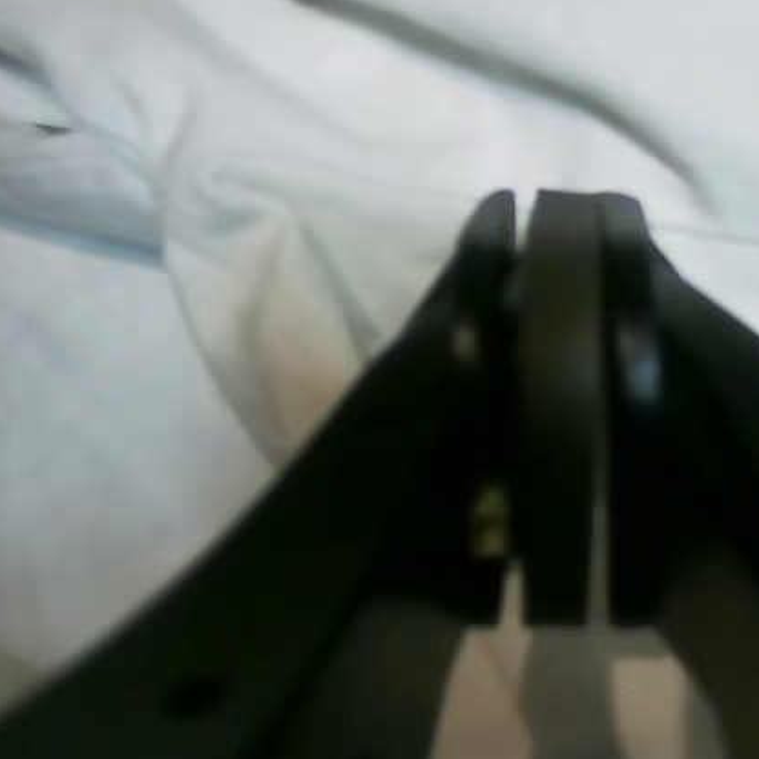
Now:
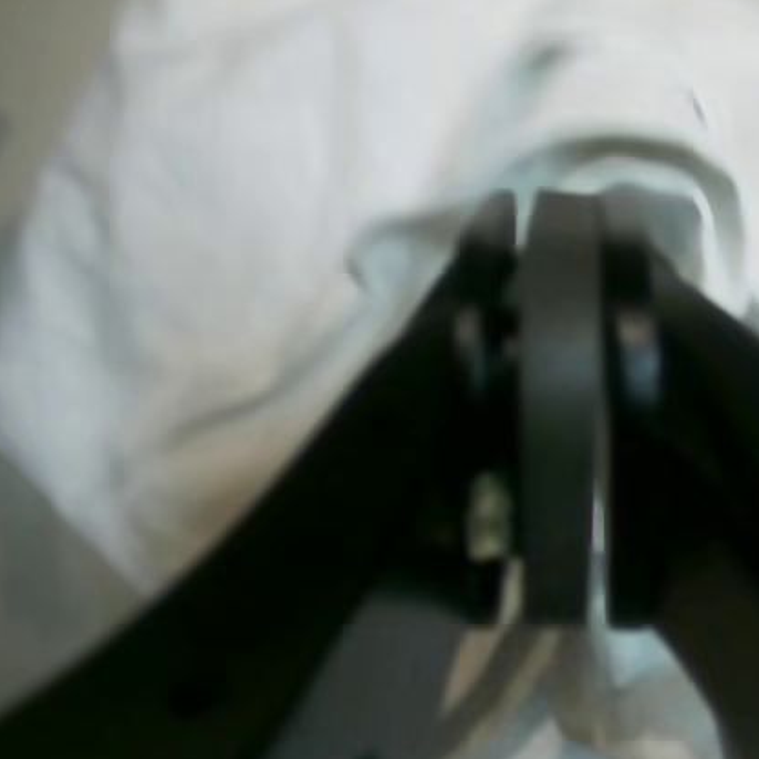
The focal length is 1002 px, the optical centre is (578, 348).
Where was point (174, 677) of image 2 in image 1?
on the gripper
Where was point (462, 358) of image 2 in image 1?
on the gripper
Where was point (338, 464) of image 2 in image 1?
on the gripper
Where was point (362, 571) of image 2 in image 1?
on the gripper
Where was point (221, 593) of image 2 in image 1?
on the gripper
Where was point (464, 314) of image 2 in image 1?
on the gripper
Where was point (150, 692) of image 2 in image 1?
on the gripper
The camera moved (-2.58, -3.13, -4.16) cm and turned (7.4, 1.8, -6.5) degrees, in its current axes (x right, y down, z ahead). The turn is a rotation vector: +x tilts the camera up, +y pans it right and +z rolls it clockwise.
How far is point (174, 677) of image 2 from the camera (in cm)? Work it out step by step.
In image 1: it moves with the camera, so can't triangulate
Depth ≈ 5.9 cm
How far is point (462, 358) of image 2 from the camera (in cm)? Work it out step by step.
In image 1: it moves with the camera, so can't triangulate
Depth ≈ 9.2 cm
